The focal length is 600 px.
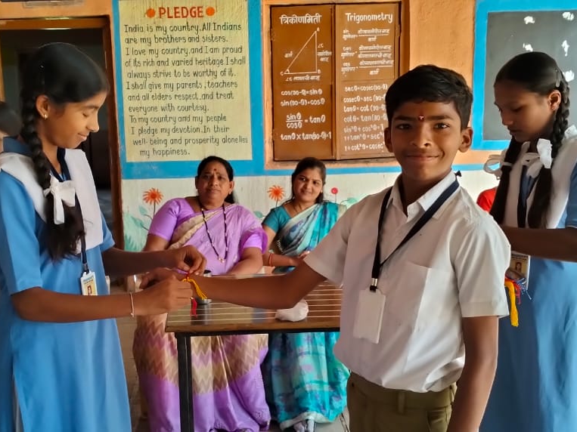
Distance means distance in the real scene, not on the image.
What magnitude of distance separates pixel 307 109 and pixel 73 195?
11.1 feet

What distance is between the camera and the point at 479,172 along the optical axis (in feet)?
15.5

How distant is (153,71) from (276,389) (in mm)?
2576

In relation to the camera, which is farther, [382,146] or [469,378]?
[382,146]

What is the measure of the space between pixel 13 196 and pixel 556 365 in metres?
1.44

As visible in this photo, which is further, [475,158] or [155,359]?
[475,158]

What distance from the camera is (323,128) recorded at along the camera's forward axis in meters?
4.60

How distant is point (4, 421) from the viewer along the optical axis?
1277 mm

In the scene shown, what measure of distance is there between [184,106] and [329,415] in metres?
2.55

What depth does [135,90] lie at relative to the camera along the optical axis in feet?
14.5

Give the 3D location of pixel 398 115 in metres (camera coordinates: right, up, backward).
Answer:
(0.23, 0.21, -1.24)

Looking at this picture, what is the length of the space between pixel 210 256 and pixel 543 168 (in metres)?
1.77

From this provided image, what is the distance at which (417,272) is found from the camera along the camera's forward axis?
3.89ft

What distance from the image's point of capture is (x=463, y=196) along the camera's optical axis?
123cm

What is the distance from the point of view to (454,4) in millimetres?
4514

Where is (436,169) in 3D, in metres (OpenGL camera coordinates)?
(0.30, 0.09, -1.23)

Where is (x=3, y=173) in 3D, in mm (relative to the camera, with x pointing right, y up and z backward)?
(-598, 90, -1215)

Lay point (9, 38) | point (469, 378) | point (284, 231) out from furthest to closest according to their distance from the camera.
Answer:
point (9, 38)
point (284, 231)
point (469, 378)

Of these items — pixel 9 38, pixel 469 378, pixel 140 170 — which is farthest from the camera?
pixel 9 38

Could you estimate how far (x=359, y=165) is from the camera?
4.65 meters

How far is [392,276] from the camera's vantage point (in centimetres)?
124

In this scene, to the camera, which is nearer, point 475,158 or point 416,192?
point 416,192

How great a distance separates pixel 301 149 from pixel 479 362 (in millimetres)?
3577
